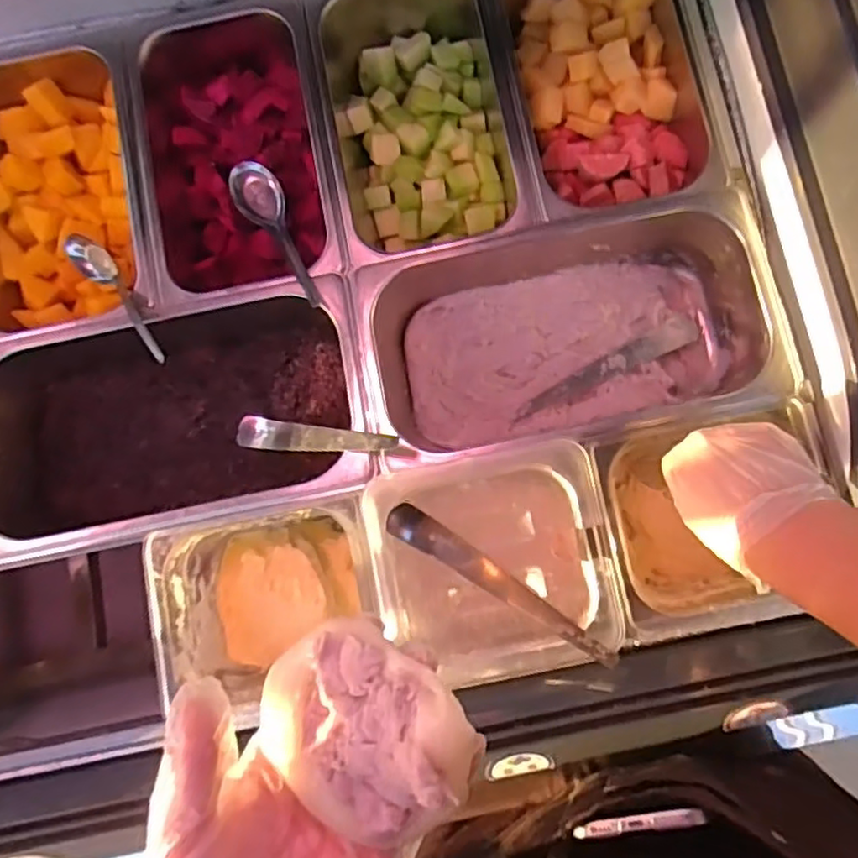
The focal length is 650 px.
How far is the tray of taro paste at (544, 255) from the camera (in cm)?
55.5
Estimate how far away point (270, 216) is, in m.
0.537
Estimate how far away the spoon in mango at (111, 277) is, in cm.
54.9
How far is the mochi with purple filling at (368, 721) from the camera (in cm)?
30.4
